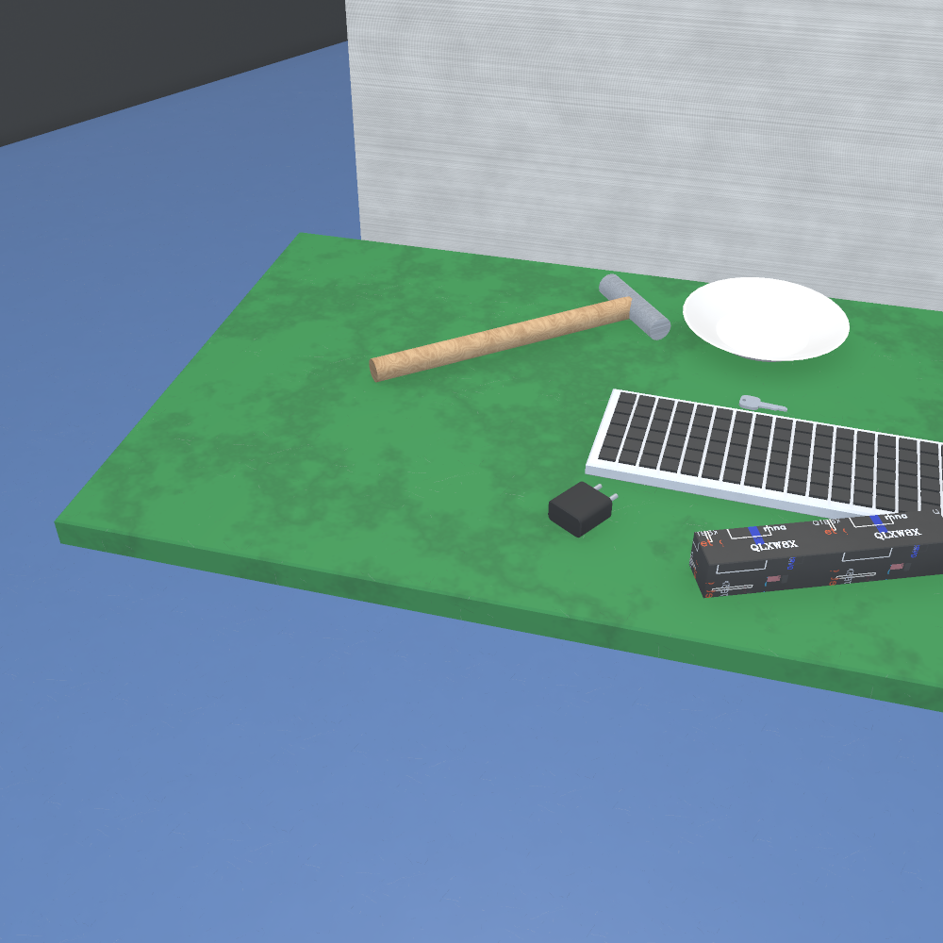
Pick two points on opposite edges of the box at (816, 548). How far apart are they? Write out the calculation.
Real size ~ 5.3 cm
Edge pixels: (814, 521), (820, 585)
Size in pixels = sqrt((820 - 814)**2 + (585 - 521)**2) = 64 px
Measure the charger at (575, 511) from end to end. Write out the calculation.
Real size ~ 4.8 cm
Edge pixels: (557, 524), (603, 493)
Size in pixels = sqrt((603 - 557)**2 + (524 - 493)**2) = 55 px
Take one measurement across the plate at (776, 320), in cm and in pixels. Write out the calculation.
Real size ~ 17.7 cm
Edge pixels: (682, 310), (848, 329)
Size in pixels = sqrt((848 - 682)**2 + (329 - 310)**2) = 167 px
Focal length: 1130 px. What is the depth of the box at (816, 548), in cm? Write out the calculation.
Depth = focal length * real size / size in pixels = 1130 * 5.3 / 64 = 93.6 cm
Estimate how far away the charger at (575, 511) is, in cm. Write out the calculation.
Depth = focal length * real size / size in pixels = 1130 * 4.8 / 55 = 98.6 cm
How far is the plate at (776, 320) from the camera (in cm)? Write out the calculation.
Depth = focal length * real size / size in pixels = 1130 * 17.7 / 167 = 119.8 cm
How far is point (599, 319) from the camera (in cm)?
123.8
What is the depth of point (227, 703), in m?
1.759
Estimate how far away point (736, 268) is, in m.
1.580
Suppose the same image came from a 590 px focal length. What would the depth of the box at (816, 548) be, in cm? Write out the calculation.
Depth = focal length * real size / size in pixels = 590 * 5.3 / 64 = 48.9 cm
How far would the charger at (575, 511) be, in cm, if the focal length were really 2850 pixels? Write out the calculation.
Depth = focal length * real size / size in pixels = 2850 * 4.8 / 55 = 248.7 cm
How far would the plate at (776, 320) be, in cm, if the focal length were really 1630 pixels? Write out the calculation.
Depth = focal length * real size / size in pixels = 1630 * 17.7 / 167 = 172.8 cm
